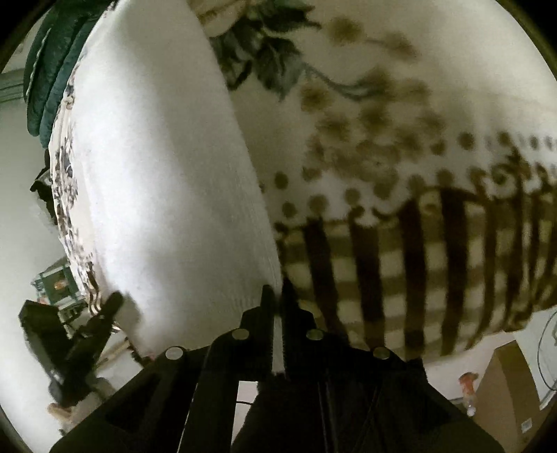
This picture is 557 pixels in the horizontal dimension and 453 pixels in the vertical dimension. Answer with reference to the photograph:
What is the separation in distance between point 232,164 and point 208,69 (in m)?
0.070

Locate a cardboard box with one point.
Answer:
(508, 390)

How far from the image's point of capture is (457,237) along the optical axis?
0.254 ft

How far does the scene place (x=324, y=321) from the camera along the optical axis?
120mm

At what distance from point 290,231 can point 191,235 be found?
0.217 ft

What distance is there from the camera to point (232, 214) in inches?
4.60

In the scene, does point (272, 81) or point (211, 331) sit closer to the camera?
point (272, 81)

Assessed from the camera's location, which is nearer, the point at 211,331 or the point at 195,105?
the point at 195,105

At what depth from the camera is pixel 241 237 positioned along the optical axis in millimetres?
119

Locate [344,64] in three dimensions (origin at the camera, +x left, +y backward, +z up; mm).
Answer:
(-32, -76, 85)

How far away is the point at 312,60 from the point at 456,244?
0.118 meters

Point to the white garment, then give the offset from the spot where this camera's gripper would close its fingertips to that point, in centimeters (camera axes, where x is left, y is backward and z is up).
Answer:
[167, 194], offset (7.9, -0.3, 6.5)

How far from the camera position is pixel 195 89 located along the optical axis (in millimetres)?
105

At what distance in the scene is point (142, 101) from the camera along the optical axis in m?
0.123

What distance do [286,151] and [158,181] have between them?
0.096 m

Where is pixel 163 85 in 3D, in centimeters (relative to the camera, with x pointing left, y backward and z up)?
(8.6, -11.2, 11.2)

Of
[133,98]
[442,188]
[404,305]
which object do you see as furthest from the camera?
[133,98]

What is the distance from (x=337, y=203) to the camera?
0.099 meters

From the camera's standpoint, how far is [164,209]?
0.450 feet
